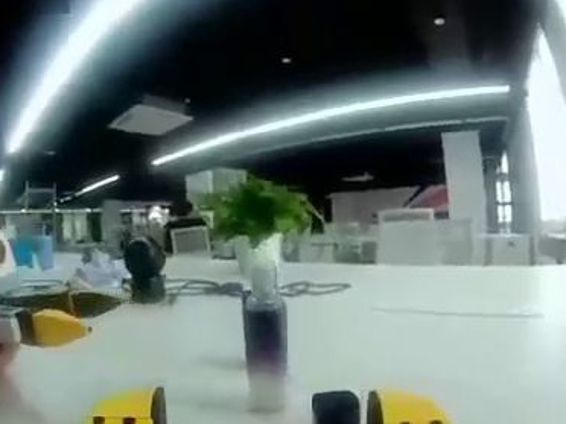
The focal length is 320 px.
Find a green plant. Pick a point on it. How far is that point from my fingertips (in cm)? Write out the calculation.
Where the fingertips would meet: at (305, 370), depth ≈ 12.8 cm
Green plant: at (257, 207), depth ≈ 95.5 cm
Ahead = object depth - fingertip depth = 95.5 - 12.8 = 82.7 cm
Right of the fingertips ≈ -7.1 cm
Down from the fingertips ≈ -14.9 cm
Distance = √(ahead² + right² + down²) = √(82.7² + (-7.1)² + (-14.9)²) = 84.3 cm
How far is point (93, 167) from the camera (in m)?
5.06
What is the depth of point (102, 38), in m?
2.28
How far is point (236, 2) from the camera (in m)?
2.14
